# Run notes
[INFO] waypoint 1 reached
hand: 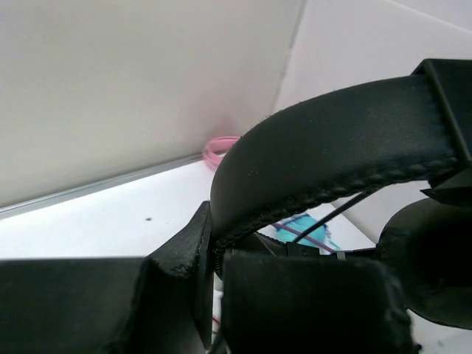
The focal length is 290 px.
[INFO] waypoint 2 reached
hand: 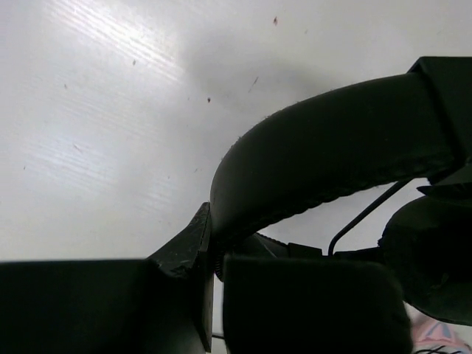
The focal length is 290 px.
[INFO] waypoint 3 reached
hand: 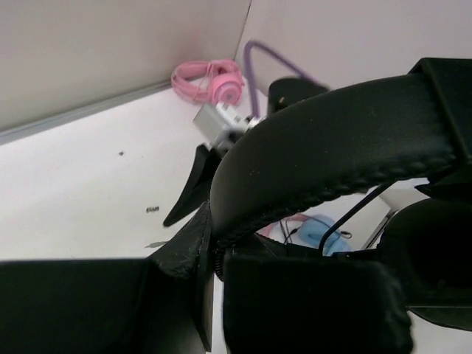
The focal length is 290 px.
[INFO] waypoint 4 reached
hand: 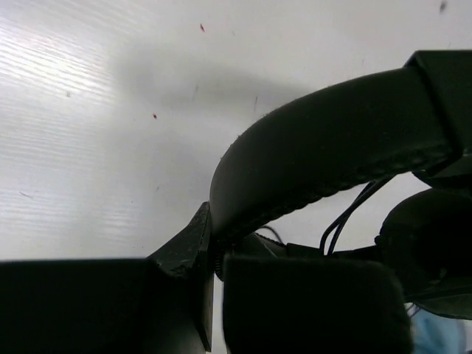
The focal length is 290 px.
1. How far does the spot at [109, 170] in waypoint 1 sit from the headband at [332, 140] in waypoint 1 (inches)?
33.0
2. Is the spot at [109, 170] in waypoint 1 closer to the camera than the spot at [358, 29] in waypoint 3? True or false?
False.
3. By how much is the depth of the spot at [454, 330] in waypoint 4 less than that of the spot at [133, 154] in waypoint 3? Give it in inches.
8.6
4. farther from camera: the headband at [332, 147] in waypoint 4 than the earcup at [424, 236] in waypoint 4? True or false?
False.
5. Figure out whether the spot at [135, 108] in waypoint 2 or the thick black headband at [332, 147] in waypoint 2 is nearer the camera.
thick black headband at [332, 147] in waypoint 2
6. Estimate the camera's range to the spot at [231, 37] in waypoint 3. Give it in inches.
37.5
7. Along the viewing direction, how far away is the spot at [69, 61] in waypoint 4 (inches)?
9.4
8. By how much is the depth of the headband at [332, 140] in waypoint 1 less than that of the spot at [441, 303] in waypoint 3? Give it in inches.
3.2
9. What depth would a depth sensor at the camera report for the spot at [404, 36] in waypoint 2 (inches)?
10.9
